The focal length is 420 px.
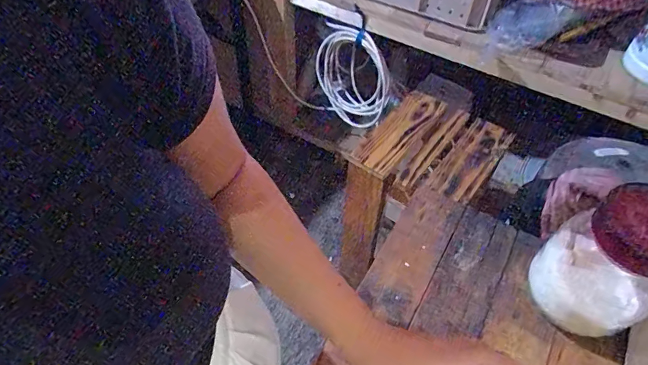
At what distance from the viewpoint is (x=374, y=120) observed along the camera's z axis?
133.4 cm

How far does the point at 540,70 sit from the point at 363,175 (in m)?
0.52

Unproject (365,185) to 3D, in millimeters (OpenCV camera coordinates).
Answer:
(94, 7, 951)

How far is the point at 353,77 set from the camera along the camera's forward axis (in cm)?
130.1

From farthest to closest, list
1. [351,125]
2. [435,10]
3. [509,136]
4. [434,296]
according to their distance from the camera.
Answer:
[351,125], [435,10], [509,136], [434,296]

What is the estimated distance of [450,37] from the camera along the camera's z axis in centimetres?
112.3

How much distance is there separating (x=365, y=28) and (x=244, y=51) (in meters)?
0.37

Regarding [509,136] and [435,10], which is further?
[435,10]

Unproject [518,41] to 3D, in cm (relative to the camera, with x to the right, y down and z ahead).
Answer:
(47.5, -34.5, 103.4)

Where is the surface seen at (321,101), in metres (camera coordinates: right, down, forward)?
(-0.007, -0.273, 1.418)

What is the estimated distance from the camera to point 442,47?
3.675ft

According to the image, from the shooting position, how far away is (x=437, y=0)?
1.06 metres

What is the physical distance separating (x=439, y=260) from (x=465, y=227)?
3.05 inches

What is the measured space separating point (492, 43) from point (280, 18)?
0.62 m

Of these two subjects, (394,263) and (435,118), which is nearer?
(394,263)

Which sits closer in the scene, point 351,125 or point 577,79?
point 577,79

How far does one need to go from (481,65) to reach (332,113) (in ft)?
1.63

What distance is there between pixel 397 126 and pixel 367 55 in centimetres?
27.0

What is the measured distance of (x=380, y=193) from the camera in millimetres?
942

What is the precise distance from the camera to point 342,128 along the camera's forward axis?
59.01 inches

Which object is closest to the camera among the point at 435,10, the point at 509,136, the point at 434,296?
the point at 434,296

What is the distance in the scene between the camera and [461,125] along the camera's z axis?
101.2 centimetres

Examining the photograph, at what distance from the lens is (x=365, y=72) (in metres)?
1.25
